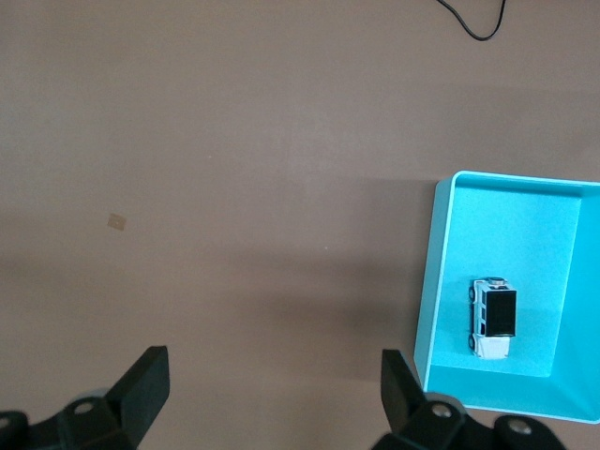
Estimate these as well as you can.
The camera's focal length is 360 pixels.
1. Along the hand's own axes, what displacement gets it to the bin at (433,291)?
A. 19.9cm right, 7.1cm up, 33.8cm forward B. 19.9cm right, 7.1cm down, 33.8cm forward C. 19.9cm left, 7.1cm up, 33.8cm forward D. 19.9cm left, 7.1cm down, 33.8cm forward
B
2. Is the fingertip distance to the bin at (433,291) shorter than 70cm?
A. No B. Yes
B
